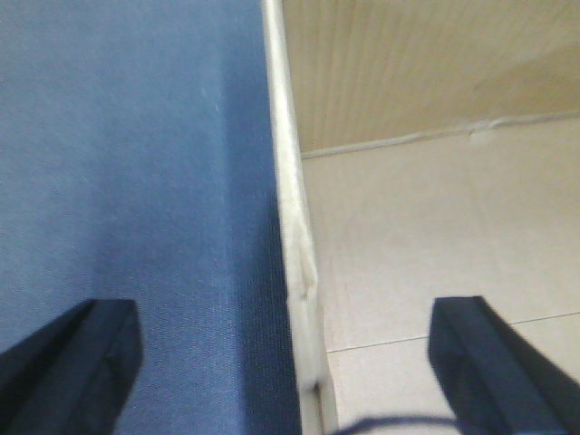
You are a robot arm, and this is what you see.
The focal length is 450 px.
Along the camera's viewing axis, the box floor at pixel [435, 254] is 318 millimetres out.
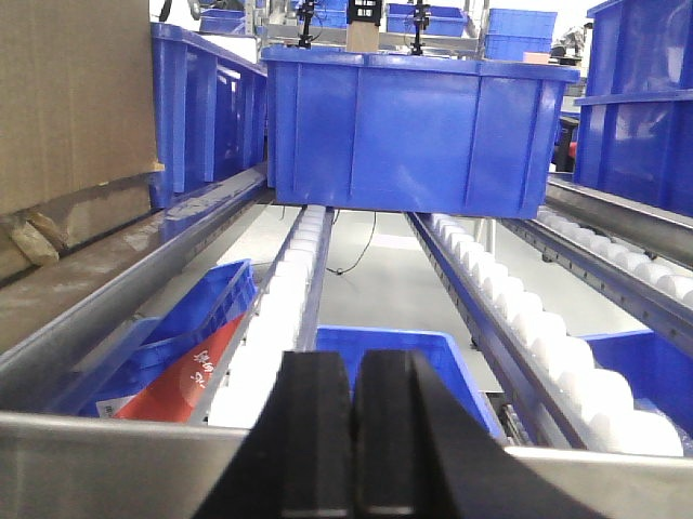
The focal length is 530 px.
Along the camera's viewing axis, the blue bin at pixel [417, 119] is 610 millimetres out.
